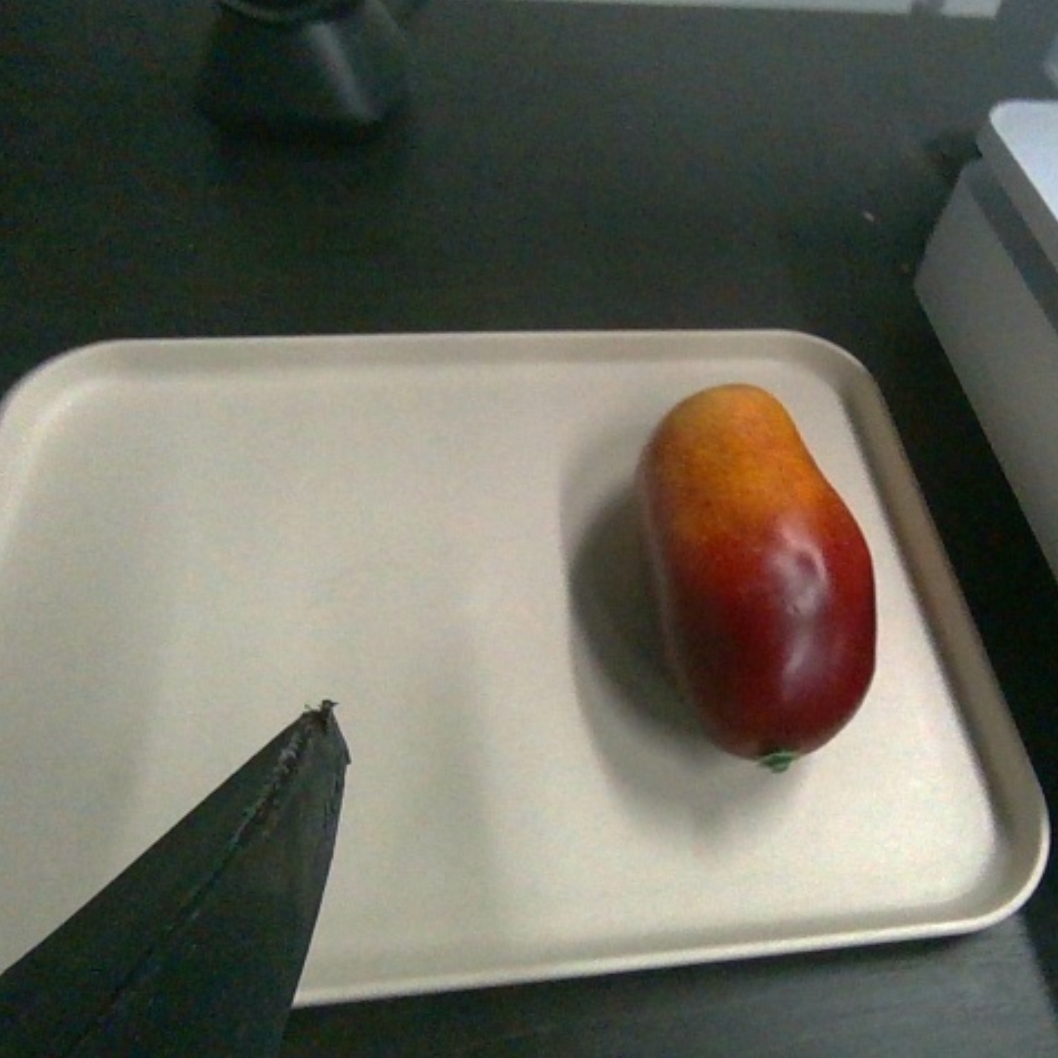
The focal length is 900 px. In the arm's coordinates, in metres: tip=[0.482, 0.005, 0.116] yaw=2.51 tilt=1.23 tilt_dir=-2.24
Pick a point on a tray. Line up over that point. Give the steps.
Tray: at (227, 550)
Going straight down, the gripper lands at: (618, 1024)
Error right in the image ≈ -0.122 m
Error up in the image ≈ 0.131 m
Image right, in the arm's axes = (cos(yaw), sin(yaw)) = (cos(2.51), sin(2.51)) = (-0.807, 0.590)
Image up, in the arm's axes = (-sin(yaw), cos(yaw)) = (-0.590, -0.807)
Move = error right × image right + error up × image up = -0.122 × (-0.807, 0.590) + 0.131 × (-0.590, -0.807) = (0.021, -0.178) m
Goal = tip + move = (0.482, 0.005) + (0.021, -0.178) = (0.503, -0.173) m
Distance to move = √(0.021² + (-0.178)²) = 0.179 m
Lined up already (within 0.02 m)? 0.179 ≥ 0.02, so no
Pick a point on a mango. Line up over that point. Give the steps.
Mango: at (754, 572)
Going straight down, the gripper lands at: (618, 1024)
Error right in the image ≈ 0.030 m
Error up in the image ≈ 0.089 m
Image right, in the arm's axes = (cos(yaw), sin(yaw)) = (cos(2.51), sin(2.51)) = (-0.807, 0.590)
Image up, in the arm's axes = (-sin(yaw), cos(yaw)) = (-0.590, -0.807)
Move = error right × image right + error up × image up = 0.030 × (-0.807, 0.590) + 0.089 × (-0.590, -0.807) = (-0.077, -0.054) m
Goal = tip + move = (0.482, 0.005) + (-0.077, -0.054) = (0.405, -0.049) m
Distance to move = √((-0.077)² + (-0.054)²) = 0.094 m
Lined up already (within 0.02 m)? 0.094 ≥ 0.02, so no
